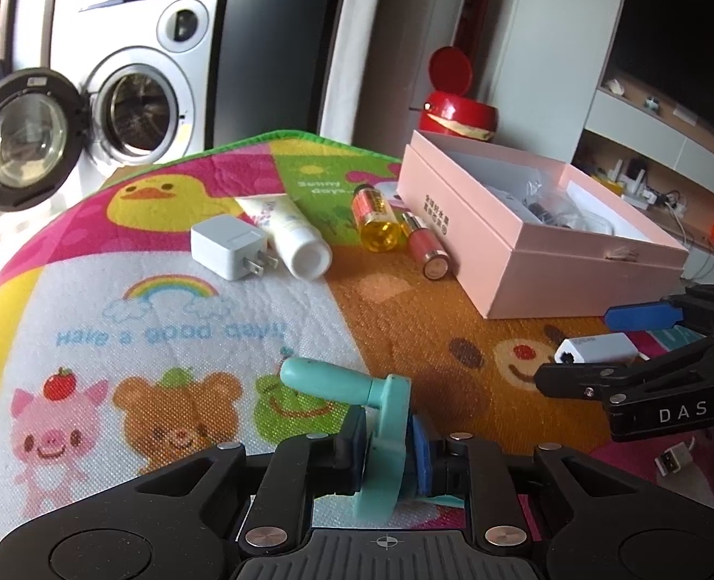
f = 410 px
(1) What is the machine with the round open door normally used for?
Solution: It is normally used for washing clothes.
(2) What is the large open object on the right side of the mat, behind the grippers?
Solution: It is an open pink box with some items inside.
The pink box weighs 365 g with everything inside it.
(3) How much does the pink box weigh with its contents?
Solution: 365 g
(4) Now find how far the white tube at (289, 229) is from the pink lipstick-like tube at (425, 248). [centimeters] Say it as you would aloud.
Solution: nine centimetres
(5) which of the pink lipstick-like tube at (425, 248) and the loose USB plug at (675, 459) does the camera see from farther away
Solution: the pink lipstick-like tube
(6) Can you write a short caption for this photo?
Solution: A robot gripper holds a teal object above a colourful cartoon mat scattered with small household items.
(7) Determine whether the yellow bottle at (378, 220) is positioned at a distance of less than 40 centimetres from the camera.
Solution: yep
